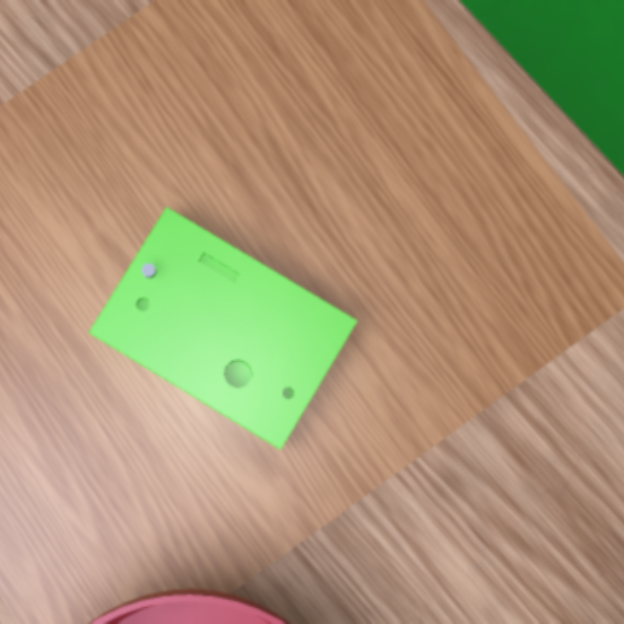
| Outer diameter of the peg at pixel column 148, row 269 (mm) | 6 |
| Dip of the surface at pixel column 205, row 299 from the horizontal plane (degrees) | 0 |
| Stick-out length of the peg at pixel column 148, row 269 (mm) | 7 |
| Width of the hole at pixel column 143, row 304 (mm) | 6 |
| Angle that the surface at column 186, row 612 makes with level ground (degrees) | 0 |
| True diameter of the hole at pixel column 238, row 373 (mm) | 12 |
